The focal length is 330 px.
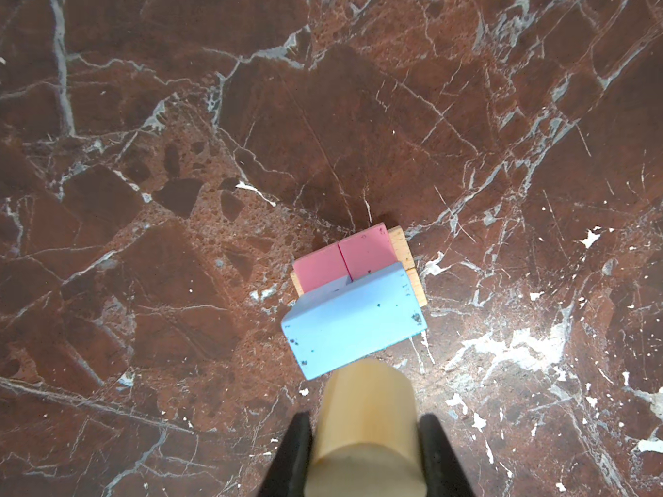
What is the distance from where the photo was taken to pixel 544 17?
0.18m

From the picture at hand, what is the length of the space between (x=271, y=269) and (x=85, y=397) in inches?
6.30

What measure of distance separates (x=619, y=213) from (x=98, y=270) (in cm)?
34.6

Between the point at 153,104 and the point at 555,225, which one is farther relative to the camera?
the point at 153,104

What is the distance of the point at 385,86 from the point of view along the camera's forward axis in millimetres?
199

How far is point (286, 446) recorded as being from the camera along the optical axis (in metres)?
0.08

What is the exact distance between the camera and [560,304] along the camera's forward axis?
0.20m

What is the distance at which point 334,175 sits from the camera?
0.692 ft

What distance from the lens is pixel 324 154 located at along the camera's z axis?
0.688ft

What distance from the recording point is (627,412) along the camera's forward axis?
20.7 centimetres

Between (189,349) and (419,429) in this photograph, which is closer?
(419,429)

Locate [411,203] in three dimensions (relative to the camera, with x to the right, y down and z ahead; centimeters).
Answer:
(5.3, -2.7, 20.7)

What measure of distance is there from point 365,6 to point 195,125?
0.407ft

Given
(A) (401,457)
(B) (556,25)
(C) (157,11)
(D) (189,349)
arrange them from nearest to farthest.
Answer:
(A) (401,457) < (B) (556,25) < (C) (157,11) < (D) (189,349)

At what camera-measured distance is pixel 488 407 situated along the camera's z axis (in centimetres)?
22.0

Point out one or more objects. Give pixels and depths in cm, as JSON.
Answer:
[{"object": "light blue block", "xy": [351, 322], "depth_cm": 14.6}, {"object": "tan cylinder", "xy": [367, 443], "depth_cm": 7.5}]

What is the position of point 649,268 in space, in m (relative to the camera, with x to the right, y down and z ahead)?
(0.215, 0.013, 0.192)
